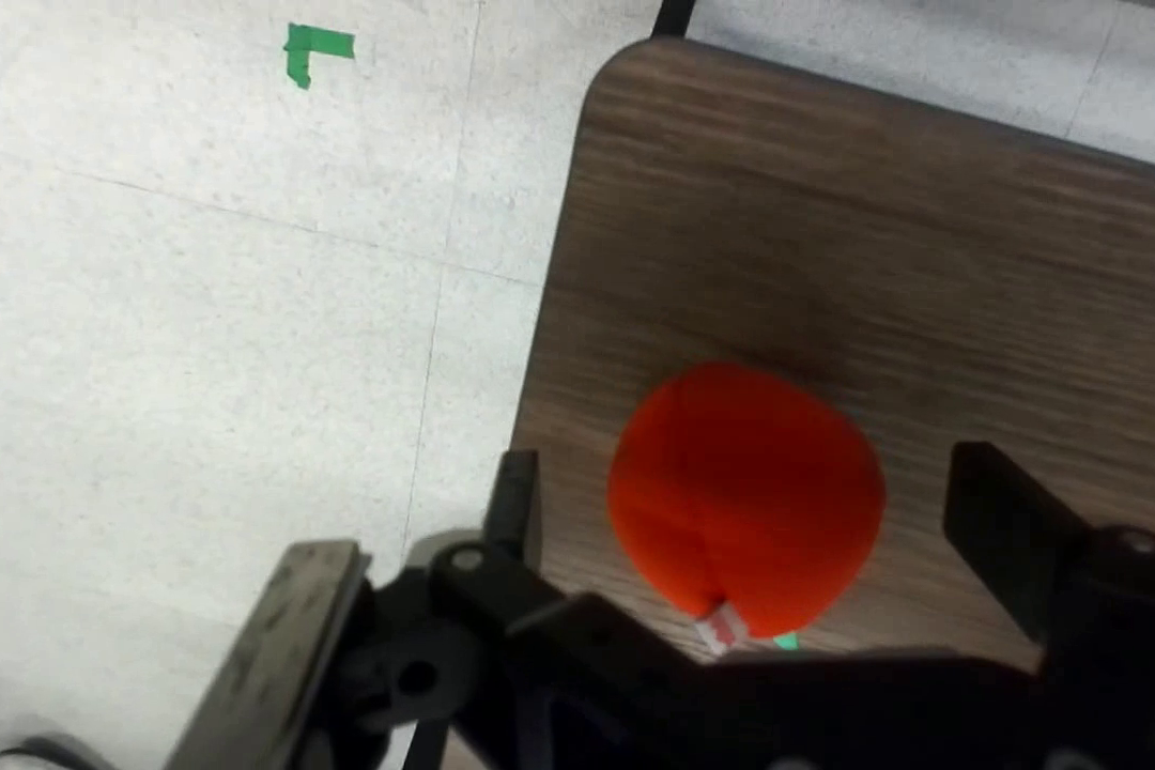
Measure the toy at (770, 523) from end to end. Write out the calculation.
Real size ≈ 5.1 cm
Edges: (645, 398), (841, 594)
Size in pixels = √((841 - 645)² + (594 - 398)²) = 277 px
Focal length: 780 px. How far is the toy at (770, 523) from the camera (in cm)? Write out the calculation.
Depth = focal length · real size / size in pixels = 780 · 5.1 / 277 = 14.4 cm
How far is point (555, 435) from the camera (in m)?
0.180
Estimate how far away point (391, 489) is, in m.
0.958
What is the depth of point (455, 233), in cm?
81.6
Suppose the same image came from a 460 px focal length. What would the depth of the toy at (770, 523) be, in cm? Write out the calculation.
Depth = focal length · real size / size in pixels = 460 · 5.1 / 277 = 8.5 cm
